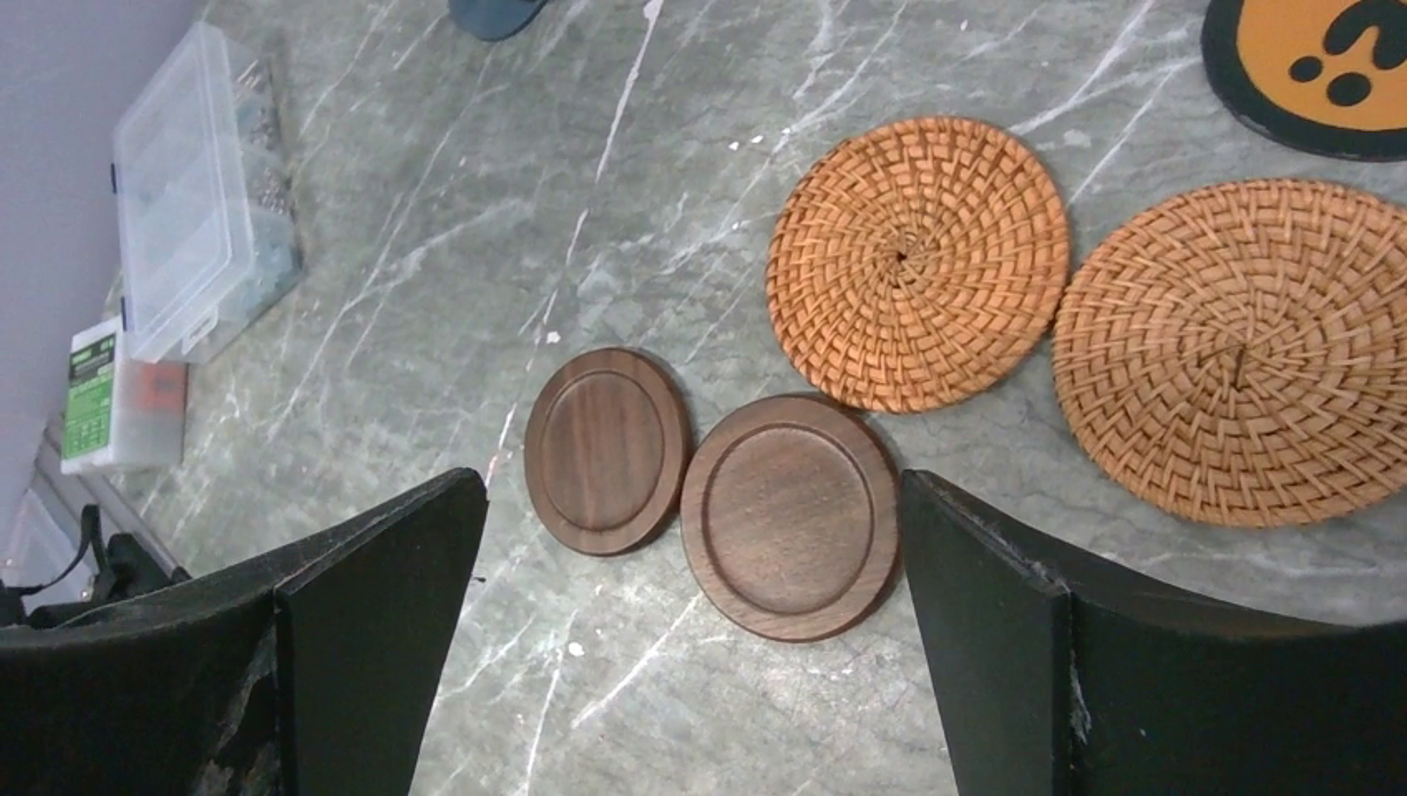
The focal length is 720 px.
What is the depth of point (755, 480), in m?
0.273
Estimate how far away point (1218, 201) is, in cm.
20.9
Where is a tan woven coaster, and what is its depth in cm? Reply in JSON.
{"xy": [921, 239], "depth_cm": 25.2}
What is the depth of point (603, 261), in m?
0.333
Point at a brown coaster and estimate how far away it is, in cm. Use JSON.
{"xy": [788, 481], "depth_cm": 26.6}
